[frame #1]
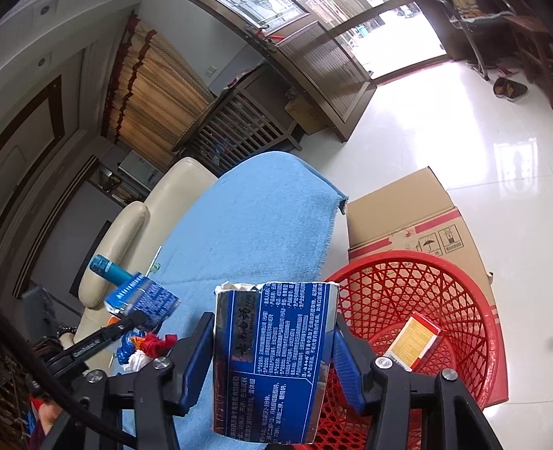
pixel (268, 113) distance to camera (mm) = 1995
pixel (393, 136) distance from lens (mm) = 1329
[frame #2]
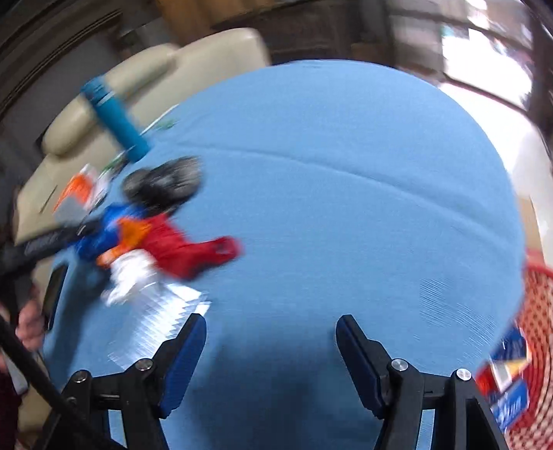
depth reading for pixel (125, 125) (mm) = 405
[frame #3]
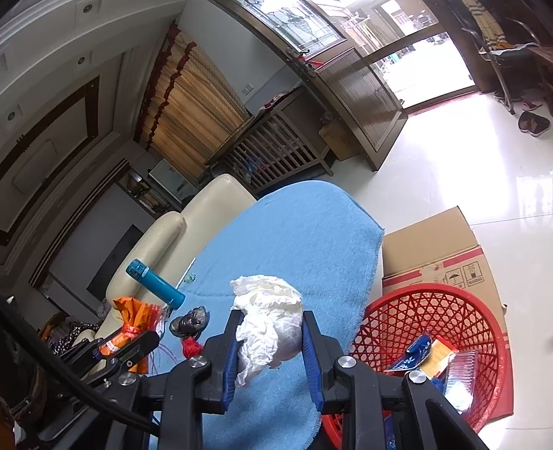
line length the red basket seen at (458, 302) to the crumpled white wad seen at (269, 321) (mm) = 273
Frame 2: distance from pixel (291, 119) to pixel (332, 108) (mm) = 64
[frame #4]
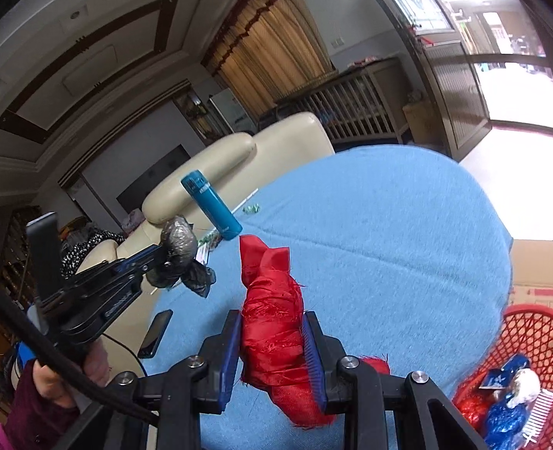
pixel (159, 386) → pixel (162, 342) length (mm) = 452
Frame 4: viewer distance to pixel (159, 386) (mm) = 61
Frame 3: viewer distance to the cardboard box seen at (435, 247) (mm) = 428
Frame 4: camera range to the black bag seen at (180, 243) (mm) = 240
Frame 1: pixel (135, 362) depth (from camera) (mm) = 328
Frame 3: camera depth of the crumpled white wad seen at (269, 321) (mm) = 95
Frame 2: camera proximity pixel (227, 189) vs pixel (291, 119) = pixel (227, 189)
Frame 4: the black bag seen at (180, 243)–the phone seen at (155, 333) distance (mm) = 352
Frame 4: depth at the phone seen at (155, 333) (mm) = 450
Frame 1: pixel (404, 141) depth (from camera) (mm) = 1226
